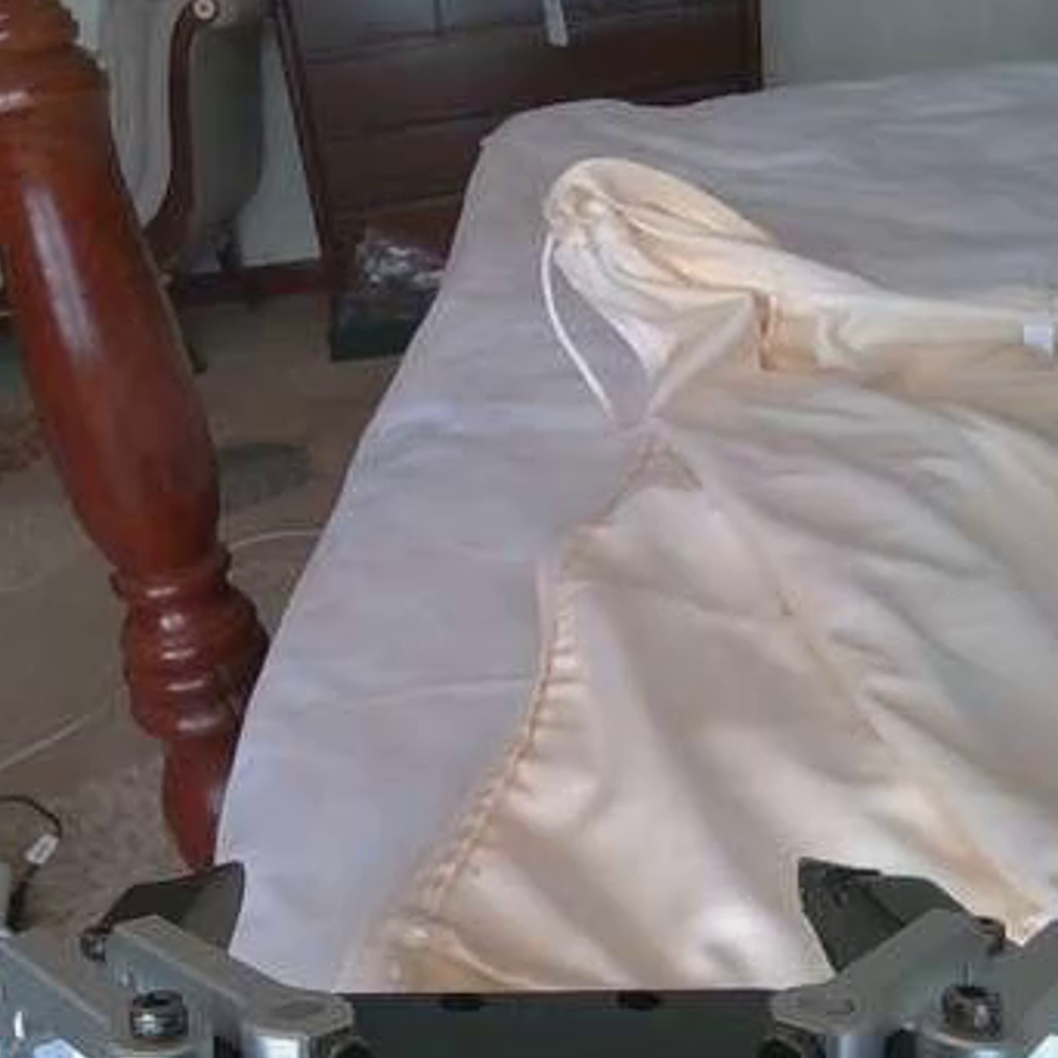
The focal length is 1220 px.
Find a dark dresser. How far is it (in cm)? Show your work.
Pixel: (416, 47)
Edge pixels: (300, 134), (759, 42)
Apparent span = √((759 - 300)² + (134 - 42)²) = 468 px
Physical span ≈ 114.3 cm
Depth = focal length × physical span / apparent span = 1220 × 114.3 / 468 = 298.0 cm
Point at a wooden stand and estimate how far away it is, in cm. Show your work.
Pixel: (26, 94)
Edge pixels: (24, 359), (172, 313)
Apparent span = √((172 - 24)² + (359 - 313)²) = 155 px
Physical span ≈ 8.8 cm
Depth = focal length × physical span / apparent span = 1220 × 8.8 / 155 = 69.3 cm
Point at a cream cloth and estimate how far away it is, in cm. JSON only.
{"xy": [1022, 598], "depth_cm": 39.8}
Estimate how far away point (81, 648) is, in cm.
187.4
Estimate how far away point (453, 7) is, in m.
2.915
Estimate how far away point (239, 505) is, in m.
2.268
